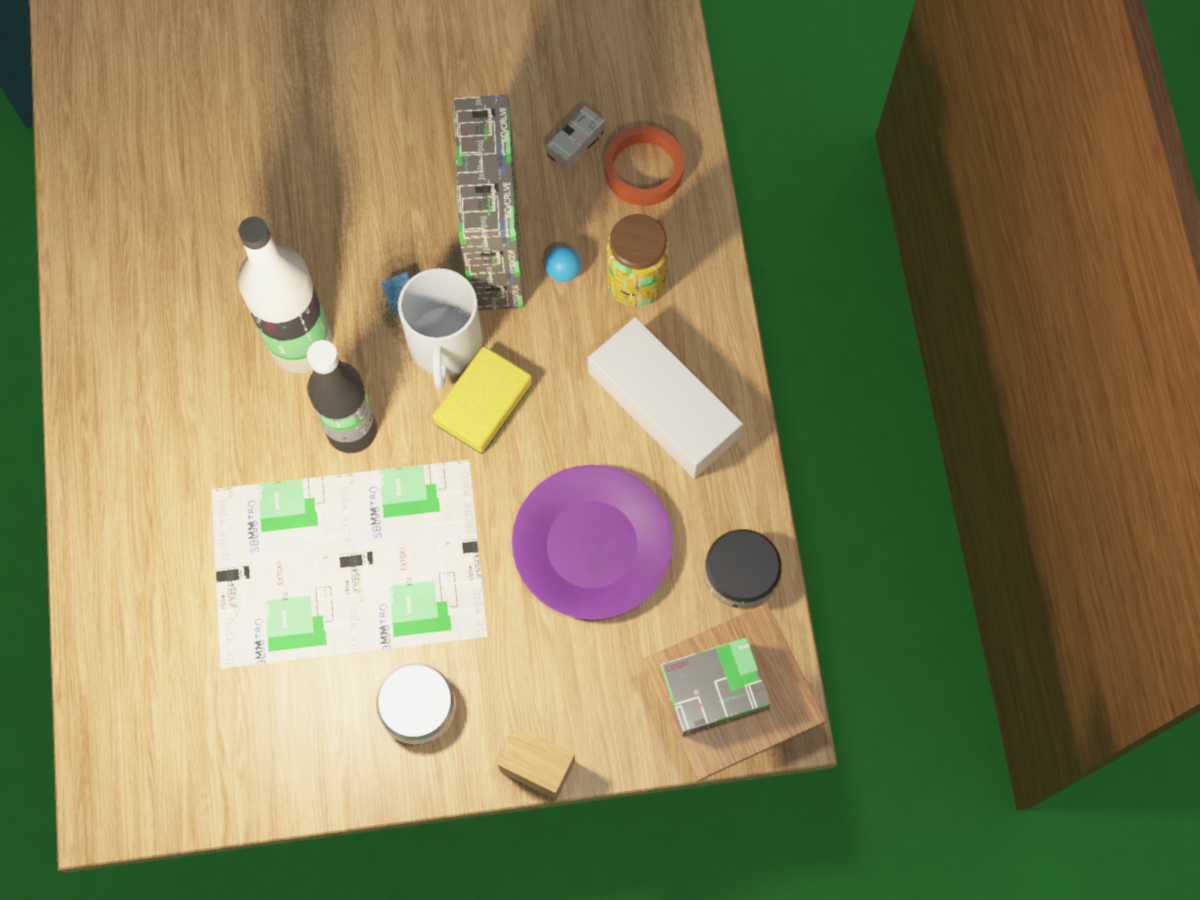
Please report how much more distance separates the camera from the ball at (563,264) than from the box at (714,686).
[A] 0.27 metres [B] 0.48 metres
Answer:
[A]
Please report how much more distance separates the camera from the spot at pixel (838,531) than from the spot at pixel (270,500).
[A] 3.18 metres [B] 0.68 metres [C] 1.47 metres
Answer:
[B]
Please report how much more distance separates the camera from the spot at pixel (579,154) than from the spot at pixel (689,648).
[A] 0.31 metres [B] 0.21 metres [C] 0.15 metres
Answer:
[A]
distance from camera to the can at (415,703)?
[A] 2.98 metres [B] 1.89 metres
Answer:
[B]
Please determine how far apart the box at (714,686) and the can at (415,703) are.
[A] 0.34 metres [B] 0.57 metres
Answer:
[A]
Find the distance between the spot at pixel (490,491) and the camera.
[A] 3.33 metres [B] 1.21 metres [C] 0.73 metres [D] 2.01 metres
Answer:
[D]
